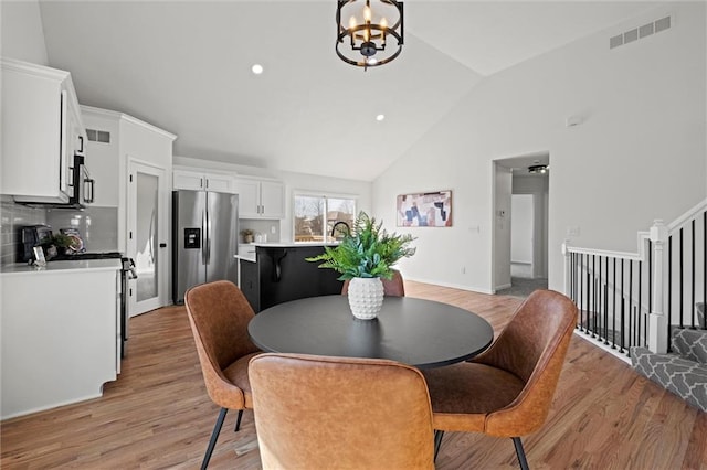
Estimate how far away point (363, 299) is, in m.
1.559
